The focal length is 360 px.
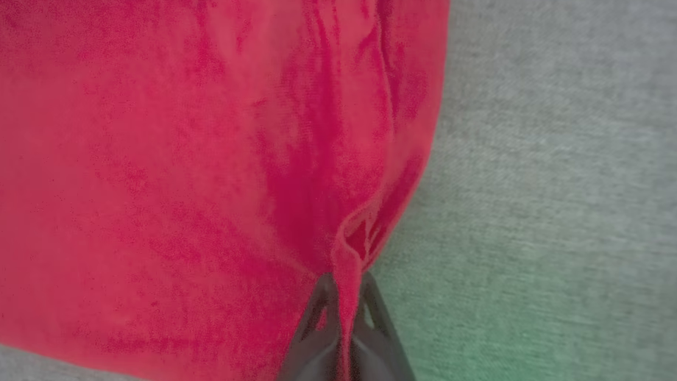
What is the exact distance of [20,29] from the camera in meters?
0.122

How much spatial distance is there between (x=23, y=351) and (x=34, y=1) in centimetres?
12.4

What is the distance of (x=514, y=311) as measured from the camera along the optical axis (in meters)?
0.098

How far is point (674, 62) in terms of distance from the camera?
0.327ft

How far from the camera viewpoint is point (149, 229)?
0.370 ft

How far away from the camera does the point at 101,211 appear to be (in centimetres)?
11.5

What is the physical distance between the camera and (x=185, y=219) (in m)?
0.111

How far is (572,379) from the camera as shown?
94 millimetres

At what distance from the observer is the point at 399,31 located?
101 mm

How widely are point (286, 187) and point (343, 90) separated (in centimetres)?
3.1

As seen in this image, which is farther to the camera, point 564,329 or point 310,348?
point 564,329

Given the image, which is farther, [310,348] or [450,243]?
[450,243]

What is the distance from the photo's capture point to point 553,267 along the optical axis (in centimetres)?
9.8

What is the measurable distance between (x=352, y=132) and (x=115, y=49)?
0.082 metres

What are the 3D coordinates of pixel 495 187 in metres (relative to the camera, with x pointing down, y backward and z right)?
(-0.001, -0.102, 0.044)

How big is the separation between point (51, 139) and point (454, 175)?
5.11 inches

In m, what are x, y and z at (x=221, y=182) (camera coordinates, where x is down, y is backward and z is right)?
(-0.002, -0.108, -0.035)

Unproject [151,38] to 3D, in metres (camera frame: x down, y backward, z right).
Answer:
(-0.047, -0.115, -0.058)

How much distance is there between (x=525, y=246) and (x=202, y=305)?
0.096 meters

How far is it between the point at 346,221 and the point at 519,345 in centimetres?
5.9
